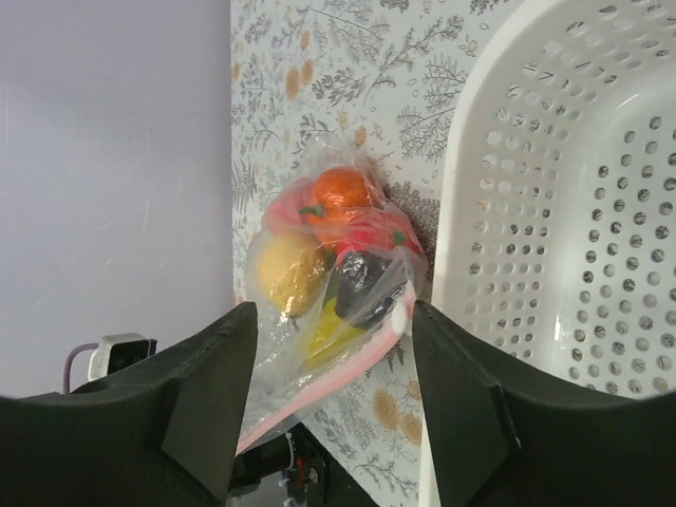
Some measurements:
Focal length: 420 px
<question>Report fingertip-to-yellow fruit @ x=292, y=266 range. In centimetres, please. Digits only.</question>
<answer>23.8</answer>
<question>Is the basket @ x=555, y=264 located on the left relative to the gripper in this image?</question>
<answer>nope</answer>
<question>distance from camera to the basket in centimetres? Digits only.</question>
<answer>24.8</answer>
